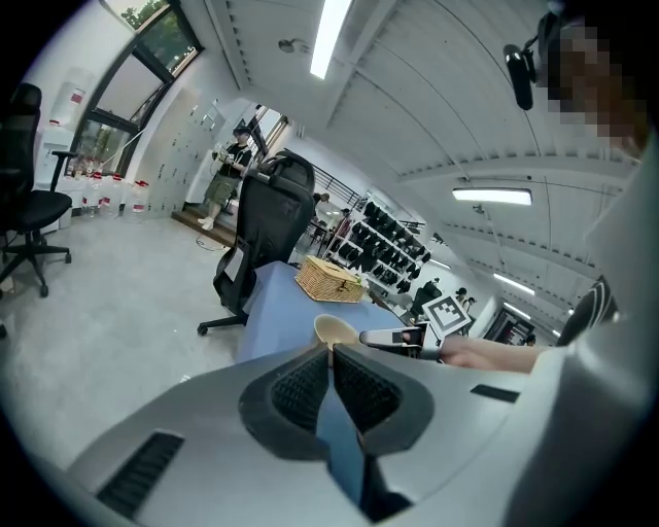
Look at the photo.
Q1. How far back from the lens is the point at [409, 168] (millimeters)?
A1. Somewhere near 2536 millimeters.

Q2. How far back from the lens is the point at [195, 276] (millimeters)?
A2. Somewhere near 1240 millimeters.

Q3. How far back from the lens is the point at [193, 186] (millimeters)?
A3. Somewhere near 2051 millimeters.

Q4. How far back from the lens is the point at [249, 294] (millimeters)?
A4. Somewhere near 736 millimeters.

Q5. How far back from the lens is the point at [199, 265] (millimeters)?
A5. Somewhere near 1425 millimeters.

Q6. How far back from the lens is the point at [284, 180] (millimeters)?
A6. Somewhere near 555 millimeters.

